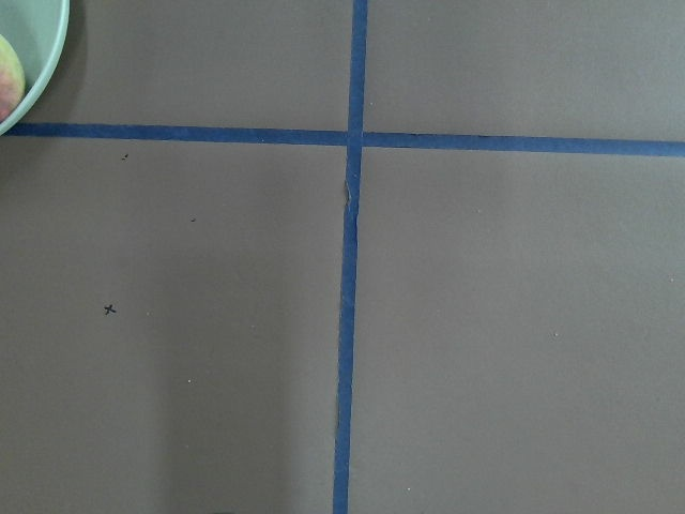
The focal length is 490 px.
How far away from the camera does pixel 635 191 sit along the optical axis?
13.39 inches

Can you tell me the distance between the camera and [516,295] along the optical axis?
13.42 inches

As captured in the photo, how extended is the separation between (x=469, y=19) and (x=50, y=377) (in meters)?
0.383

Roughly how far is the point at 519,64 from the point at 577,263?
143 mm

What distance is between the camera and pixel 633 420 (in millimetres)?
340

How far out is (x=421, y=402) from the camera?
0.342 metres

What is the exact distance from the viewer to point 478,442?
34.1 centimetres

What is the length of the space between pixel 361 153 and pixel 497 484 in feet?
0.809

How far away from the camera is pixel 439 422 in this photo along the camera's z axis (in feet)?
1.120

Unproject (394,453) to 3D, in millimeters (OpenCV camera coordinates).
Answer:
(35, 137, 342)

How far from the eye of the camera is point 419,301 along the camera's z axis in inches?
13.46

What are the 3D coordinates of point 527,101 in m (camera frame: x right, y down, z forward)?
(0.126, -0.106, 0.341)

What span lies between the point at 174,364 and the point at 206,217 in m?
0.104

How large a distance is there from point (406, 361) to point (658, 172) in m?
0.217

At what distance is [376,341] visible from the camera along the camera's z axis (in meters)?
0.342

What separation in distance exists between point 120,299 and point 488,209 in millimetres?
263

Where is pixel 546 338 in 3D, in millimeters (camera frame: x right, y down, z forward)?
(139, 57, 341)

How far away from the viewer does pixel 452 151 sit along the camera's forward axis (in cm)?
34.2
